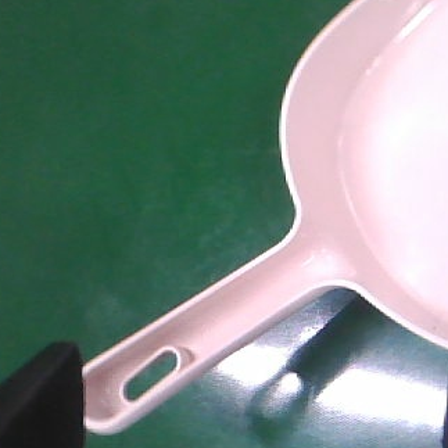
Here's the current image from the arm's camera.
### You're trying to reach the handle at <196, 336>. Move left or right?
left

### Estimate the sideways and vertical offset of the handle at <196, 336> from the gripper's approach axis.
3.0 cm to the left, then 8.6 cm down

